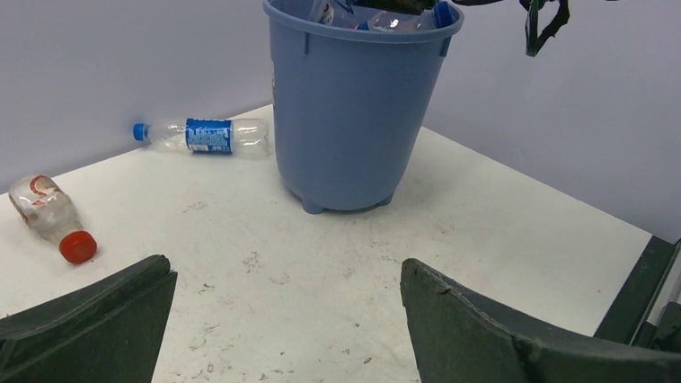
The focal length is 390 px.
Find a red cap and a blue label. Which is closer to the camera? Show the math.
Red cap: pixel (79, 243), depth: about 48.0 cm
Blue label: pixel (208, 132), depth: about 65.9 cm
Comparison: 48.0 < 65.9
Closer: red cap
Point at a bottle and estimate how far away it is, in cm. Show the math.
Pixel: (41, 202)
Edge pixels: (38, 235), (71, 202)
Apparent size = sqrt((71 - 38)^2 + (235 - 202)^2) = 47 px
Actual size: about 5.8 cm
Depth = focal length * actual size / apparent size = 390 * 5.8 / 47 = 48.1 cm
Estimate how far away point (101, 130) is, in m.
0.649
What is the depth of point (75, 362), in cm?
8.6
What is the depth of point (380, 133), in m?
0.486
